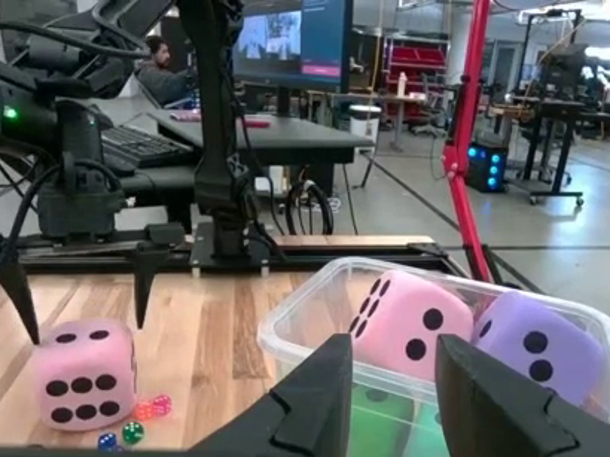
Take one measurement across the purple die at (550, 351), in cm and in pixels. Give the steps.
Physical size ≈ 9.5 cm
Edge pixels: (485, 311), (597, 379)
Size in the image = √((597 − 485)² + (379 − 311)²) = 131 px
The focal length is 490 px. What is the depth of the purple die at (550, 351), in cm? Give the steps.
Distance from the camera = focal length × physical size ÷ size in the image = 490 × 9.5 ÷ 131 = 35.5 cm
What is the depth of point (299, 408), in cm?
6.9
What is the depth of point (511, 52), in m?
5.209
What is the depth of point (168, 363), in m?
0.545
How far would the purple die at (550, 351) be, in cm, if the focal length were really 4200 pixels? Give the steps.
Distance from the camera = focal length × physical size ÷ size in the image = 4200 × 9.5 ÷ 131 = 304.6 cm
